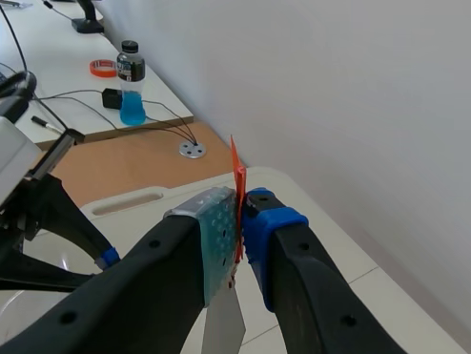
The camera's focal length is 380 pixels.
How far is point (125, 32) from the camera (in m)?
1.439
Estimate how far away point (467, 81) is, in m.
0.518
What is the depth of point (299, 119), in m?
0.809
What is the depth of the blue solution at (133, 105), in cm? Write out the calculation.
True size ≈ 9.1 cm
Edge pixels: (133, 92), (133, 125)
Apparent size = 125 - 92 = 33 px
Distance from the camera = focal length · true size / apparent size = 380 · 9.1 / 33 = 104.8 cm
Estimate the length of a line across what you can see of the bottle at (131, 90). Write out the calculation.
True size ≈ 22.9 cm
Edge pixels: (131, 40), (131, 125)
Apparent size = 125 - 40 = 85 px
